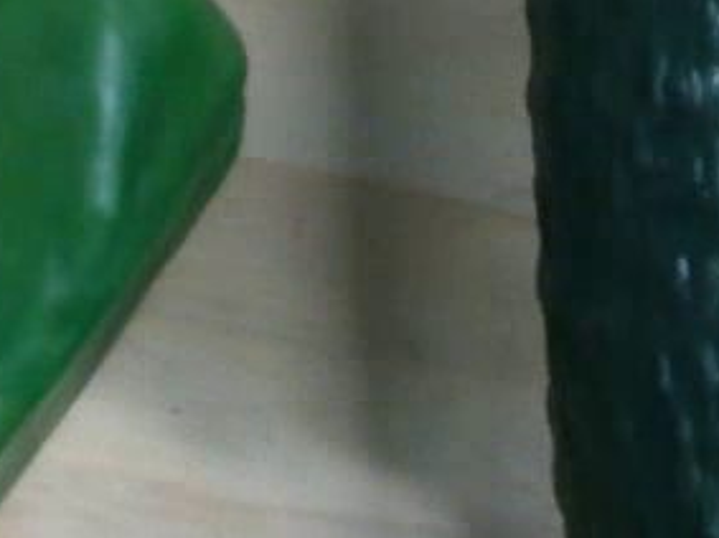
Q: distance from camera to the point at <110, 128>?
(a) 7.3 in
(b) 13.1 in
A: a
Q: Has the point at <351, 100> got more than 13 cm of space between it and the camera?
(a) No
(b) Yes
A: b
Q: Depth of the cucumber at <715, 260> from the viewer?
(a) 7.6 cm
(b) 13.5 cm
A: b
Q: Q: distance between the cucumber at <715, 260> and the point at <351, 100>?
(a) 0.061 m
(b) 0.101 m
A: b
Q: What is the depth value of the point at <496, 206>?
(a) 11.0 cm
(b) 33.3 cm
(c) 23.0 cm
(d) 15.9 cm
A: c
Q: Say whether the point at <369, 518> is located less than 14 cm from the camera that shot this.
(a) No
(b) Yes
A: a
